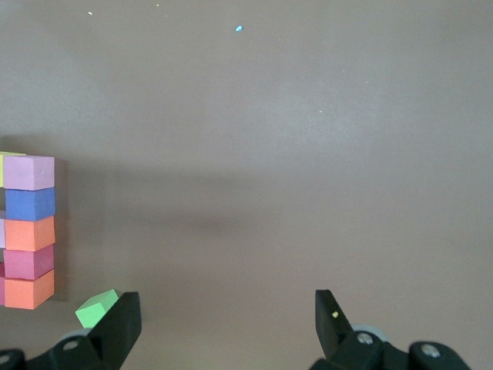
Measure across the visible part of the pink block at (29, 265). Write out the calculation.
Real span ≈ 5.8 cm
Opposite edges: (27, 251), (31, 279)
Span in the image = √((31 − 27)² + (279 − 251)²) = 28 px
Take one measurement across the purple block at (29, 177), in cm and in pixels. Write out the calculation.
Real span ≈ 6.5 cm
Opposite edges: (29, 156), (29, 190)
Span in the image = 190 − 156 = 34 px
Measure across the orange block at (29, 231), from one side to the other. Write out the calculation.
Real span ≈ 6.0 cm
Opposite edges: (28, 221), (31, 251)
Span in the image = √((31 − 28)² + (251 − 221)²) = 30 px
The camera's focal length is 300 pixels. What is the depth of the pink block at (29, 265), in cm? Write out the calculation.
Distance from the camera = focal length × real span ÷ span in the image = 300 × 5.8 ÷ 28 = 62.1 cm
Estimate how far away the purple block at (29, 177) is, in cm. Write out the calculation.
Distance from the camera = focal length × real span ÷ span in the image = 300 × 6.5 ÷ 34 = 57.4 cm
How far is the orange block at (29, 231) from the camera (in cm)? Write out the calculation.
Distance from the camera = focal length × real span ÷ span in the image = 300 × 6.0 ÷ 30 = 60.0 cm
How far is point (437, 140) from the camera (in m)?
0.577
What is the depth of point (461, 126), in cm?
57.1
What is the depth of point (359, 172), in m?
0.593
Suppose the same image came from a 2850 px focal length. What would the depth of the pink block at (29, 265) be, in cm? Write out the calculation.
Distance from the camera = focal length × real span ÷ span in the image = 2850 × 5.8 ÷ 28 = 590.4 cm
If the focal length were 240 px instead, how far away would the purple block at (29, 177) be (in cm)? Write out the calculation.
Distance from the camera = focal length × real span ÷ span in the image = 240 × 6.5 ÷ 34 = 45.9 cm
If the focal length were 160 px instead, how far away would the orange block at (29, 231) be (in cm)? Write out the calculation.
Distance from the camera = focal length × real span ÷ span in the image = 160 × 6.0 ÷ 30 = 32.0 cm
